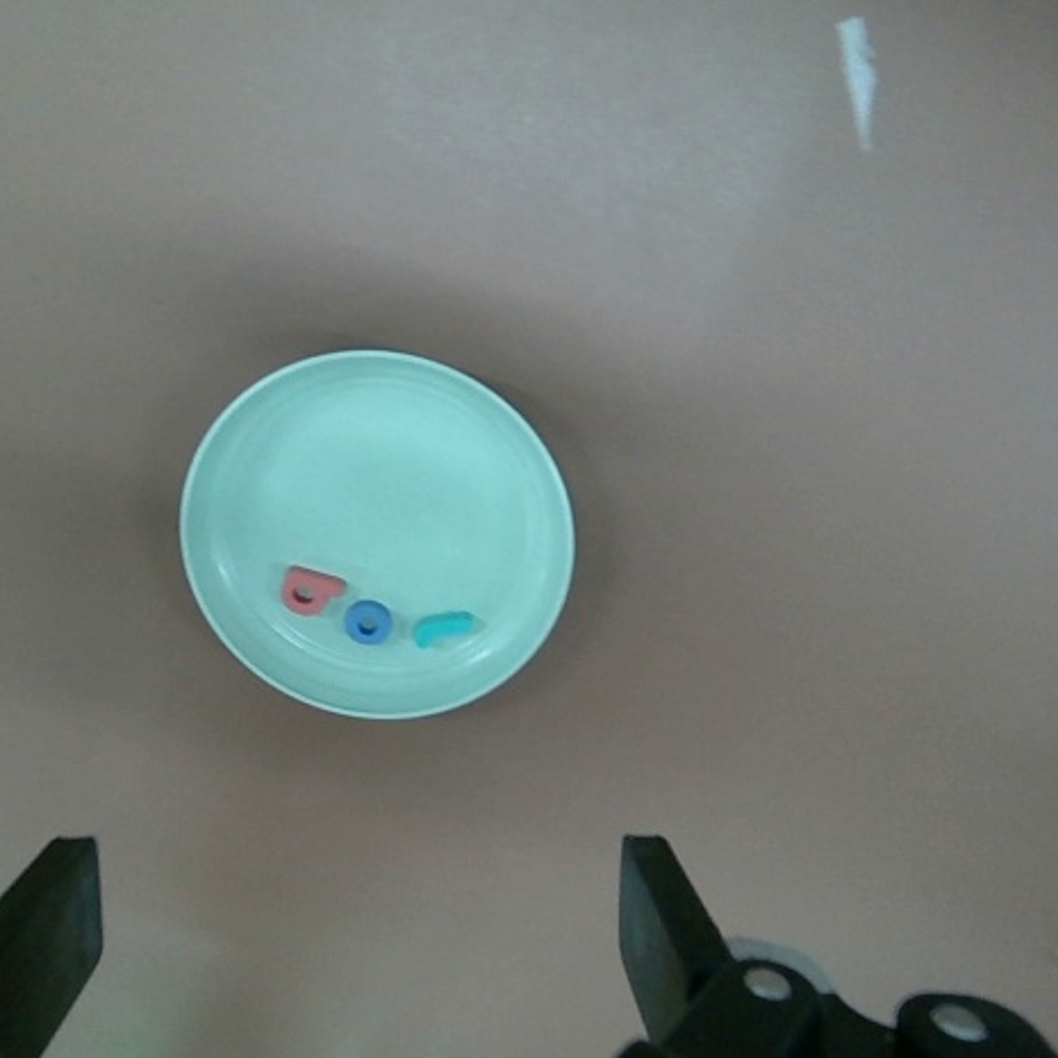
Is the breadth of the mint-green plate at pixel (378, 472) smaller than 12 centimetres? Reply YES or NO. NO
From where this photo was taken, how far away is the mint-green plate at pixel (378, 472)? 45.3 centimetres
